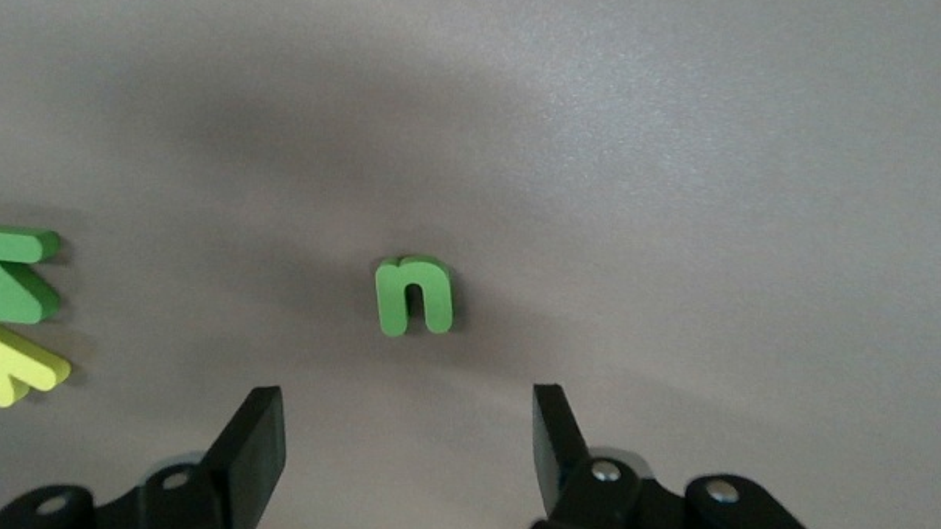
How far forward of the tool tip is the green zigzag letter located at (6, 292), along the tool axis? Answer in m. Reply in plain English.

To be level with the green zigzag letter located at (6, 292), the gripper must still advance 0.031 m.

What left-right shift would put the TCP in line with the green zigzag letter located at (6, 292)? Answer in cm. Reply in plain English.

The lateral offset of the green zigzag letter located at (6, 292) from the gripper fingertips is 13.0 cm to the left.

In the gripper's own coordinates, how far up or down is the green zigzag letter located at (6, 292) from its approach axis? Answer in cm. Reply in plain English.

In the tool frame, the vertical correction needed to align with the green zigzag letter located at (6, 292) is 2.4 cm up.

